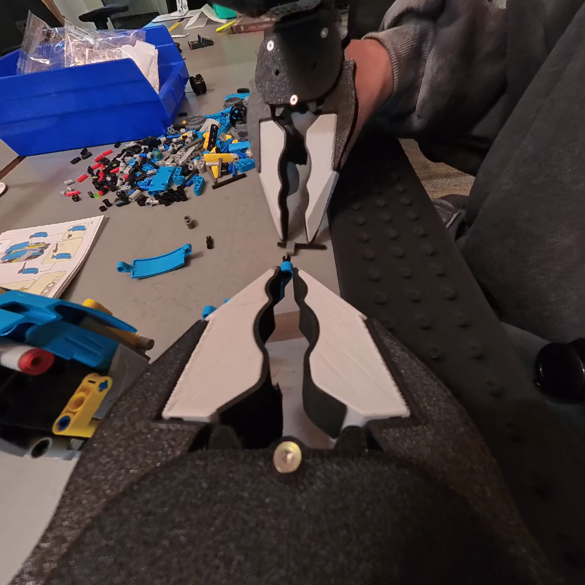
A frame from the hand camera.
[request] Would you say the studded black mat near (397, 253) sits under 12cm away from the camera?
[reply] no
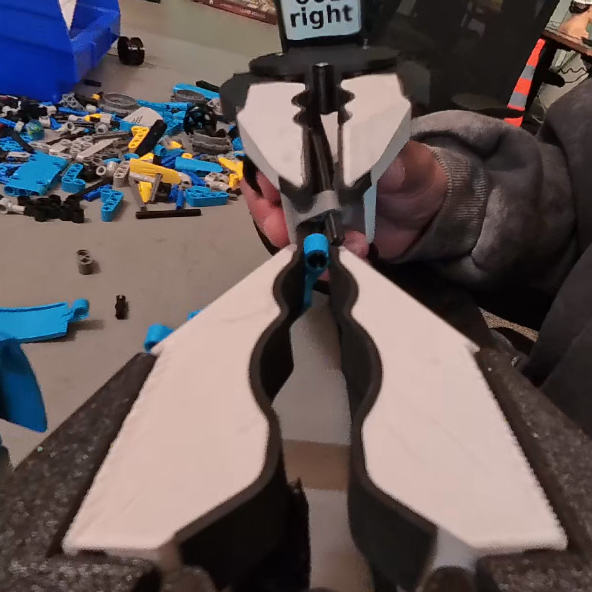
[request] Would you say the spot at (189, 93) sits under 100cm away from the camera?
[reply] yes
